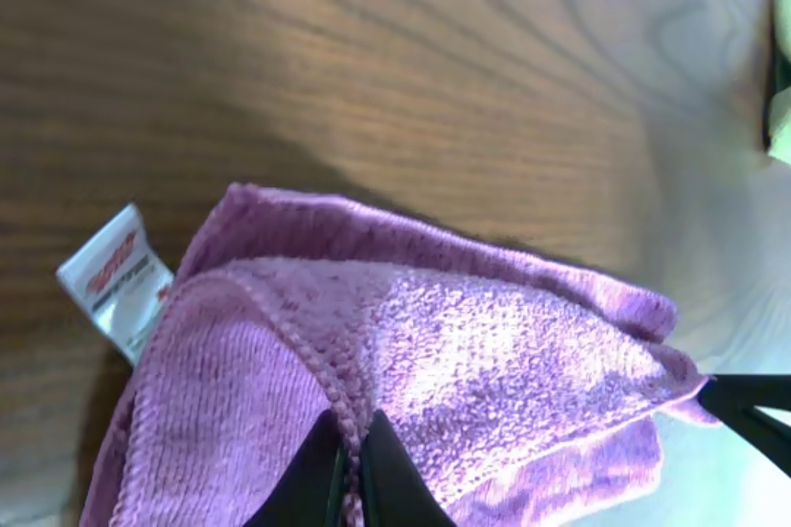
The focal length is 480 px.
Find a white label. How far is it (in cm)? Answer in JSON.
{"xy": [117, 278], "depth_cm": 11.6}
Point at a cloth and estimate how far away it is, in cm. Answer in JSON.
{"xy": [465, 365], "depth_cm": 16.8}
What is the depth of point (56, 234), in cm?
10.7
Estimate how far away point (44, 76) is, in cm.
10.4
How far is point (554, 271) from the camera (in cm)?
23.0
